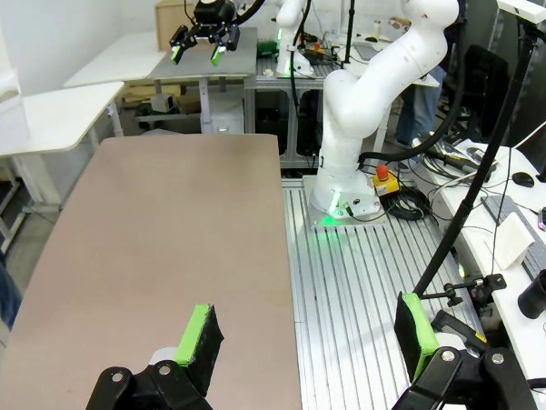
Which is further off, the spot at pixel (358, 221) or the spot at pixel (29, 214)? the spot at pixel (29, 214)
Which is further off, the spot at pixel (421, 158) or the spot at pixel (243, 95)? the spot at pixel (243, 95)
Which is further off, the spot at pixel (143, 120) or the spot at pixel (71, 218)? the spot at pixel (143, 120)
So how far away from us is the spot at pixel (44, 149) in this picture? 100.1 centimeters
Judging from the image, how far is the spot at pixel (29, 214) from the spot at pixel (243, 95)? 171.5 centimeters
how far apart the spot at pixel (44, 149) and the spot at pixel (71, 218) 46.8 centimeters
